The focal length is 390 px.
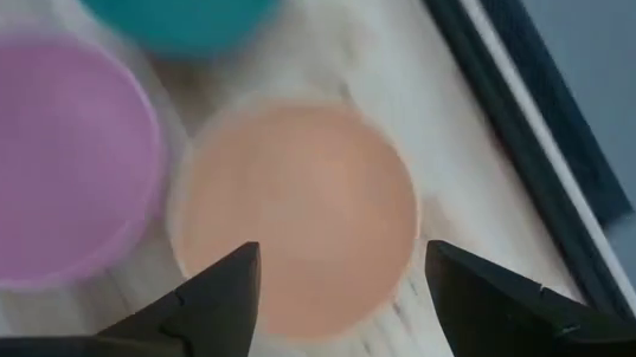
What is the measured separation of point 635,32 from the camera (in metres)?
0.933

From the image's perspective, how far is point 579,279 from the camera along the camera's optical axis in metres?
0.326

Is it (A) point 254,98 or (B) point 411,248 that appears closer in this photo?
(B) point 411,248

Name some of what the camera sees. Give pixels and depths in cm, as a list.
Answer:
- orange bowl (295, 215): 30.6 cm
- pink bowl (33, 157): 27.3 cm
- table (424, 115): 32.8 cm
- dark green bowl (182, 2): 30.7 cm

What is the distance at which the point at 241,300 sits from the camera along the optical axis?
8.3cm

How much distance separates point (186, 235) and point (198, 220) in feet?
0.049

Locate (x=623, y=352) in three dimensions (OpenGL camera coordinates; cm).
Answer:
(3.8, -2.2, -4.8)

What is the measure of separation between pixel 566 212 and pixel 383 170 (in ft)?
0.586

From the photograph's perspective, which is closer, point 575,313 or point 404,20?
point 575,313

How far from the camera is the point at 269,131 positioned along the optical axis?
272 millimetres

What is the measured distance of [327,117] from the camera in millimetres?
250

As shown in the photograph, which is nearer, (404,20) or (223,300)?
(223,300)

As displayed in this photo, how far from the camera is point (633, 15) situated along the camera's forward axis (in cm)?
93.4

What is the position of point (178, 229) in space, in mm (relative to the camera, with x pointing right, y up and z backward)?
(-82, -30, -221)

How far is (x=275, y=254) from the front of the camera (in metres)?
0.300

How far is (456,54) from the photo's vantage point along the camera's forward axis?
33.4cm

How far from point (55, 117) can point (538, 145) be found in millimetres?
377

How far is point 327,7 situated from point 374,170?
6.15 inches
